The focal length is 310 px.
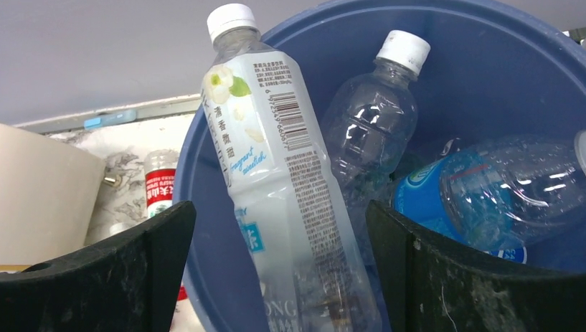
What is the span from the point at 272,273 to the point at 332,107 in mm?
125

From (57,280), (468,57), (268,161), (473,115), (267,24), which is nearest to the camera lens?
(57,280)

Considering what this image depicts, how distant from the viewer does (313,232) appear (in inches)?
6.25

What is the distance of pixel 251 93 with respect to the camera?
159 millimetres

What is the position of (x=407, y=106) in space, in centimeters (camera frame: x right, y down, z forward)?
(7.6, -4.0, 20.7)

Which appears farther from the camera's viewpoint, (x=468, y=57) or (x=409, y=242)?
(x=468, y=57)

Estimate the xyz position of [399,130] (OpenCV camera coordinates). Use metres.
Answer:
(0.071, -0.024, 0.208)

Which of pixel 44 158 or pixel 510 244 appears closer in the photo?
pixel 510 244

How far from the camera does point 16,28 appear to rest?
396 millimetres

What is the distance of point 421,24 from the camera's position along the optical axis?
200 millimetres

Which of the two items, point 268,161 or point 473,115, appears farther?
point 473,115

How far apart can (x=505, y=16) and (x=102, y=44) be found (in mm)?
470

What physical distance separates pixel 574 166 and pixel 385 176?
0.336ft

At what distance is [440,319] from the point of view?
76 mm

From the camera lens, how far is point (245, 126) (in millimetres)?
158

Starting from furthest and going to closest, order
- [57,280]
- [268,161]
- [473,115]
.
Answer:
[473,115] > [268,161] > [57,280]

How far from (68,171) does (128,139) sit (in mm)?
156

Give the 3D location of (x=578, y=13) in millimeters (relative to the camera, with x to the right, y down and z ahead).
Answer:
(365, -194, 396)

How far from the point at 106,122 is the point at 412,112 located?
1.992 ft

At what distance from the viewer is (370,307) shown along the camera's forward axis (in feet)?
0.56

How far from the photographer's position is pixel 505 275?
0.182 ft

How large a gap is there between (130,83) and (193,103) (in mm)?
107

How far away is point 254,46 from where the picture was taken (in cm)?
17.5
